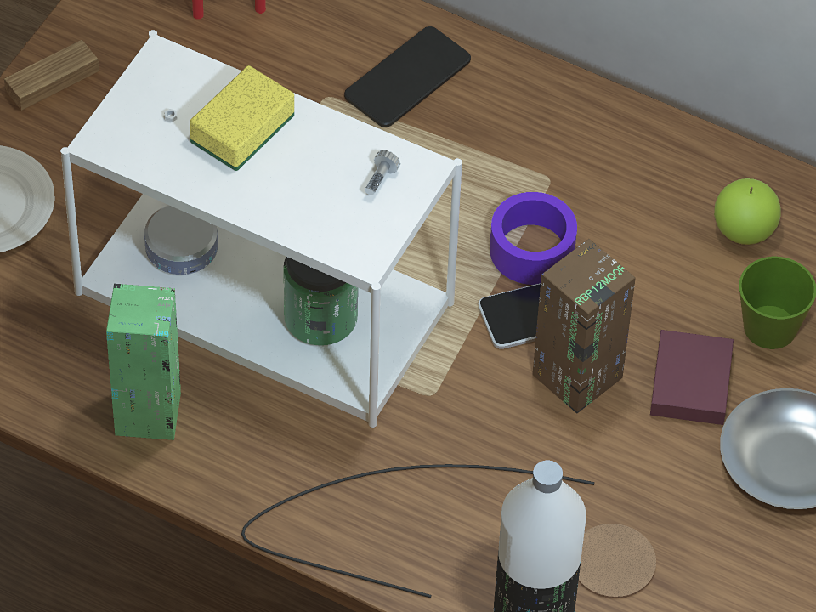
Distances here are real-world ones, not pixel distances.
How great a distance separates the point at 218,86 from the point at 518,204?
16.27 inches

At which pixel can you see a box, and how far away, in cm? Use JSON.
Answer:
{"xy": [583, 325], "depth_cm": 375.6}

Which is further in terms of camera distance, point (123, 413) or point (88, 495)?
point (88, 495)

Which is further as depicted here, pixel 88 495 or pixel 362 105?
pixel 88 495

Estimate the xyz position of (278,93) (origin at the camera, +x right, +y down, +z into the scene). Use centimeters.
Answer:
(-14.3, -23.5, 376.5)

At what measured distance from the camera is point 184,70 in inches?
150.82

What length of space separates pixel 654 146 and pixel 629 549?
1.894ft

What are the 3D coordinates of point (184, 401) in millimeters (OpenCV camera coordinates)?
(-255, 109, 3890)

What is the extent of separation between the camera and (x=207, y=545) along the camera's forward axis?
4.498 m

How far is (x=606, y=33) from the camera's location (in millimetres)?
4342

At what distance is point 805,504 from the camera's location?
3.805 meters

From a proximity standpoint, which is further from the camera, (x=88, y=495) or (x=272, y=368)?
(x=88, y=495)

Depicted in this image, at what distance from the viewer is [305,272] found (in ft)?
12.566

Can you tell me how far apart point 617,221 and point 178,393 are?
1.895ft

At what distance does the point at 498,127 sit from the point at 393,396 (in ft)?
1.365

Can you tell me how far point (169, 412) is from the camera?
150.12 inches

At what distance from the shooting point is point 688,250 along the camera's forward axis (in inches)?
158.74

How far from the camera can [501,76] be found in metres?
4.182
